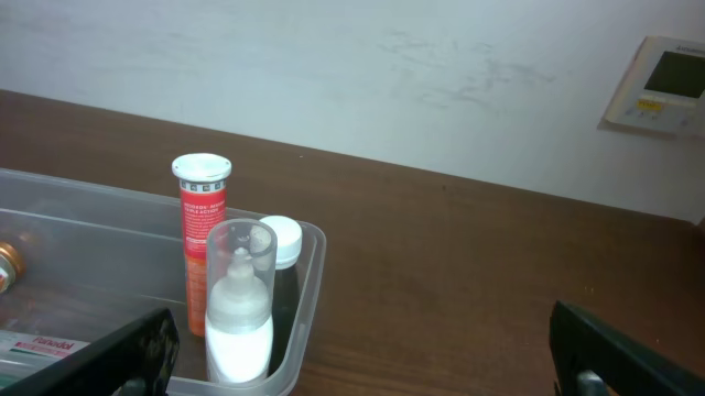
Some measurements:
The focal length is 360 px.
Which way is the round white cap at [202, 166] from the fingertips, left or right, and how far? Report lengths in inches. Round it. 4in to the left
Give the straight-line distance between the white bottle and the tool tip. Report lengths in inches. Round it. 3in
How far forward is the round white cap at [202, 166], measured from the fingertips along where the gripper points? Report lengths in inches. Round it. 5in
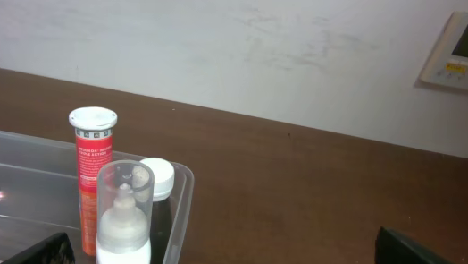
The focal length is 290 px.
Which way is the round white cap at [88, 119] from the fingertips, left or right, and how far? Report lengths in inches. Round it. 4in to the left
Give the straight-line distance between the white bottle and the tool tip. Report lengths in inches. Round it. 3in
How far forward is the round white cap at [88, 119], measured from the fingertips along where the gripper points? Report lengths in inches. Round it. 5in
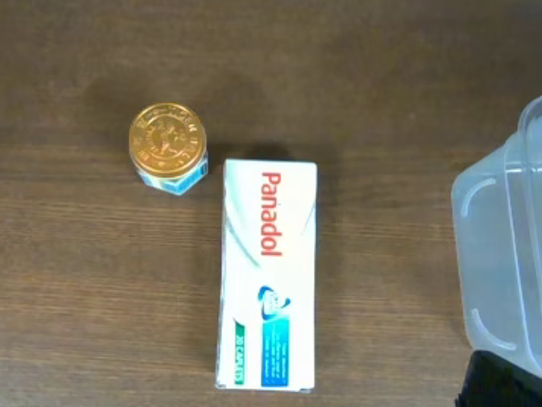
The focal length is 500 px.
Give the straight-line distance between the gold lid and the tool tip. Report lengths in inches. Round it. 7in
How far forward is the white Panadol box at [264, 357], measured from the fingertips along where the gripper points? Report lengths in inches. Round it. 5in
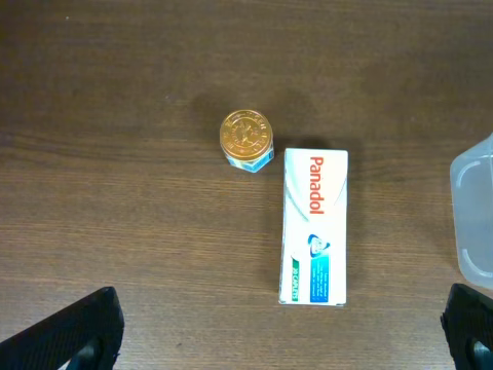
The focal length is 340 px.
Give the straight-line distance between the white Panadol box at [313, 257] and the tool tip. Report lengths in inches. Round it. 6in
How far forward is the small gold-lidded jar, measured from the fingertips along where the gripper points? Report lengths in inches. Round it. 7in
